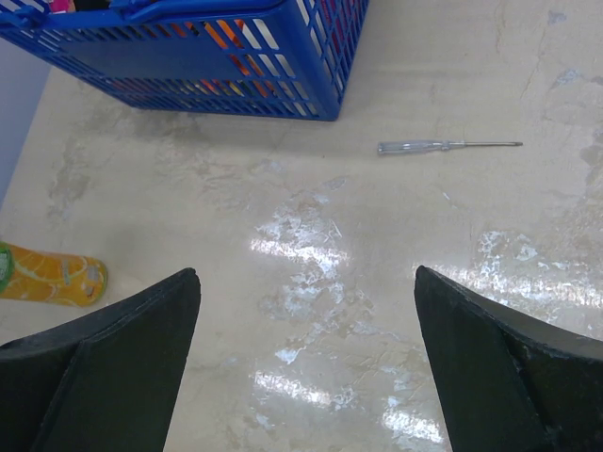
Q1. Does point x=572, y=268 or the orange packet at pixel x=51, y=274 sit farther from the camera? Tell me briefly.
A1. The orange packet at pixel x=51, y=274 sits farther back.

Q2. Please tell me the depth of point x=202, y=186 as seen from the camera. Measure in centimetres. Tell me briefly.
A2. 46.8 cm.

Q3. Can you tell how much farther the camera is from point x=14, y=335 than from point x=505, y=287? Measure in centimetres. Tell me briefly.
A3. Point x=14, y=335 sits 19.2 cm further back.

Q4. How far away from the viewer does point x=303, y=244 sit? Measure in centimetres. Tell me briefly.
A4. Looks like 40.2 cm.

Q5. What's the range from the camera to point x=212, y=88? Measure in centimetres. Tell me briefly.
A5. It's roughly 40.5 cm from the lens.

